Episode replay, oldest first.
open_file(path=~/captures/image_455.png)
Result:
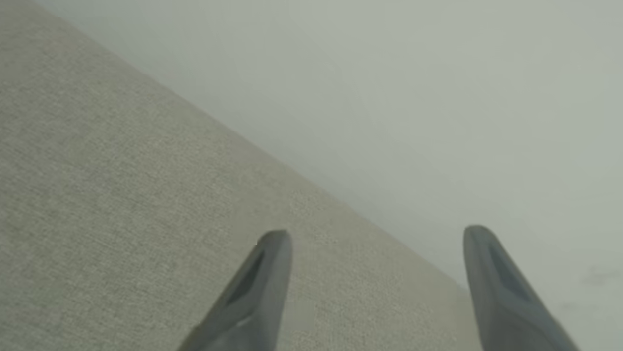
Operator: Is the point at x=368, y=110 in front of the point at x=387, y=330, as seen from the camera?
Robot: No
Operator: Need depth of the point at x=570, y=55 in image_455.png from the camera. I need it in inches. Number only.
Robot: 21.8
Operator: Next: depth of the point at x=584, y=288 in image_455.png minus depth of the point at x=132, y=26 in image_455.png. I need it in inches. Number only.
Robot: 7.3
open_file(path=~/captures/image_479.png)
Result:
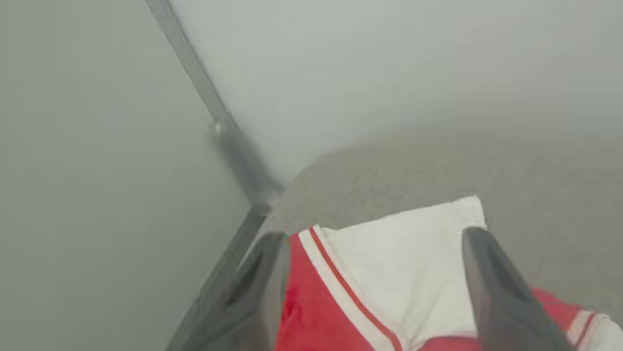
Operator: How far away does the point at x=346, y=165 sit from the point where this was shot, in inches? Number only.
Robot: 17.5
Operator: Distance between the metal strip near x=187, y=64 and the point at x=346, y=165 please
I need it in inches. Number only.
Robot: 12.6
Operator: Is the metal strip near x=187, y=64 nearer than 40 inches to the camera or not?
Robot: Yes
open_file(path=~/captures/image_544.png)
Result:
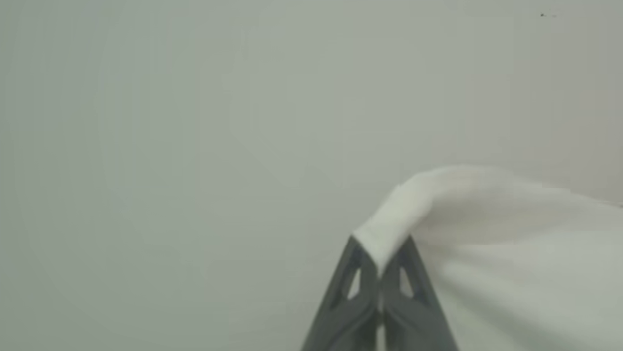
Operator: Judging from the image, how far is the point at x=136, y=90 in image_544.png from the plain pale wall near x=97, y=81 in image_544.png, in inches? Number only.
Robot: 1.2
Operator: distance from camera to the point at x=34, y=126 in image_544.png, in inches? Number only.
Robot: 16.5
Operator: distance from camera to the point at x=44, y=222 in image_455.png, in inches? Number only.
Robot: 9.4
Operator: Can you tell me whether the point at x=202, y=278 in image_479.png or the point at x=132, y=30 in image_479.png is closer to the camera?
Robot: point at x=132, y=30 in image_479.png
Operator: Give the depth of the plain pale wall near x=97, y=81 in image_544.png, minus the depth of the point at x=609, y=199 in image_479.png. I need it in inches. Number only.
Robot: 5.0
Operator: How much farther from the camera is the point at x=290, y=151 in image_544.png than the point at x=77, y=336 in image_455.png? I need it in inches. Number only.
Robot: 9.8
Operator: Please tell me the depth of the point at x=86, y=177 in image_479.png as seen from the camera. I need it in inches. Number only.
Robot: 21.3
